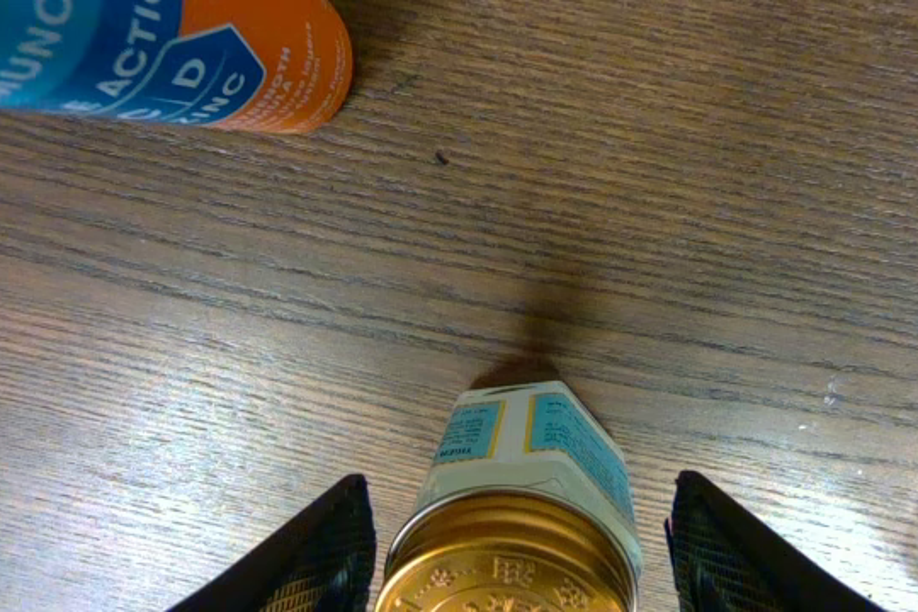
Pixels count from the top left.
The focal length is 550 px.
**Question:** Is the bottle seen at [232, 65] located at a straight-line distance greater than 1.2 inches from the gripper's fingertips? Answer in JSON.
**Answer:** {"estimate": true}

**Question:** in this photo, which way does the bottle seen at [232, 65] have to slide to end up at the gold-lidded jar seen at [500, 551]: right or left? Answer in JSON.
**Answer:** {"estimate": "right"}

